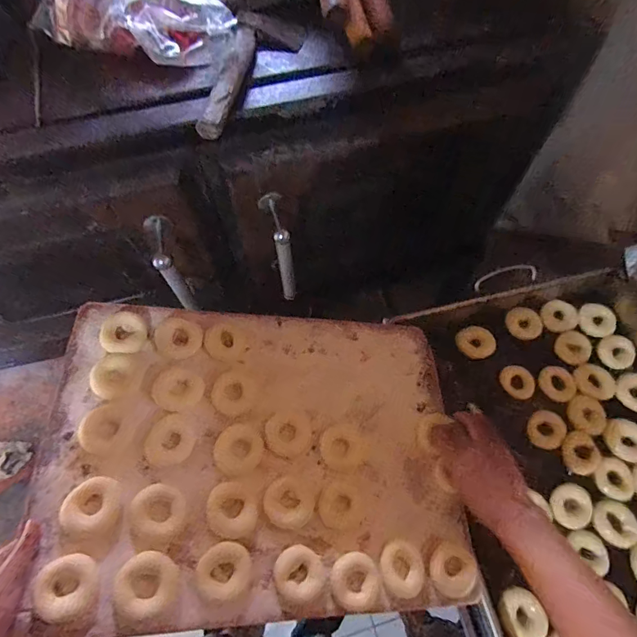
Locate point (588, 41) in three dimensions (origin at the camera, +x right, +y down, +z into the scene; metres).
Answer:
(0.412, -0.423, 0.639)

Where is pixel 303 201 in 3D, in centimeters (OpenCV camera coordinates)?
(-2.5, -19.9, 71.1)

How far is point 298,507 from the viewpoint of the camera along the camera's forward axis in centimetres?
56.2

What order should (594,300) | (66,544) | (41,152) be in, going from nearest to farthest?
1. (66,544)
2. (41,152)
3. (594,300)

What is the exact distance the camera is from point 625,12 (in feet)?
2.58

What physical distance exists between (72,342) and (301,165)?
425 mm

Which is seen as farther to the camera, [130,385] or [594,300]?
[594,300]

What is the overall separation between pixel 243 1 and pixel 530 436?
0.85 m

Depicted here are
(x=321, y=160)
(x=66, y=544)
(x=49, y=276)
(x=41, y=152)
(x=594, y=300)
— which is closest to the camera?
(x=66, y=544)

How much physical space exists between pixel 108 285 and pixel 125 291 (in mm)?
35

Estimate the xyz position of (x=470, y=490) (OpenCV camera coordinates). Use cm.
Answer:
(19.8, 22.4, 54.4)

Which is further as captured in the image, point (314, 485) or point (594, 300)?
point (594, 300)

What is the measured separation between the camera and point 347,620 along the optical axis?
129.0 centimetres

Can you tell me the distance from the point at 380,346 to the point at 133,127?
0.49m

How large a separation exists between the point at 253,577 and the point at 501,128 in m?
0.81

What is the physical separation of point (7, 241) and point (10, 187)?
0.11 metres

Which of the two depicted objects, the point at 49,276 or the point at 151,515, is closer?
the point at 151,515

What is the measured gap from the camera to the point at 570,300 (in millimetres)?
842

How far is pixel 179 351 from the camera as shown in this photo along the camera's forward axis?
620mm

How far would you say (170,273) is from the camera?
66.4cm

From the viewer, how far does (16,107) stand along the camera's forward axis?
0.63 meters

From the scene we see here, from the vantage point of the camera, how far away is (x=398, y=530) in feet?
1.91

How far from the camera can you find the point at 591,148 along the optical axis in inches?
36.90
